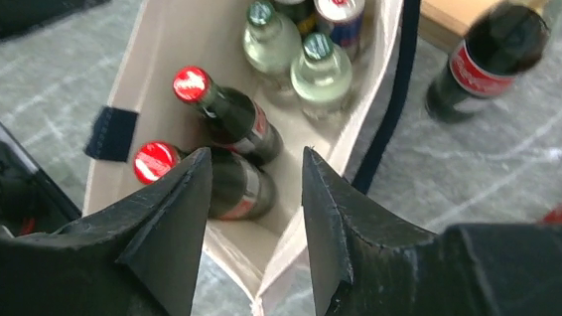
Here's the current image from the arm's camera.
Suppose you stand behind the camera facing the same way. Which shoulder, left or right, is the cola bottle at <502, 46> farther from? left
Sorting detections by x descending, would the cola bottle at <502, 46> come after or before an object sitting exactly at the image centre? before
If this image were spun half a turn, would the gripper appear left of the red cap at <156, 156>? yes
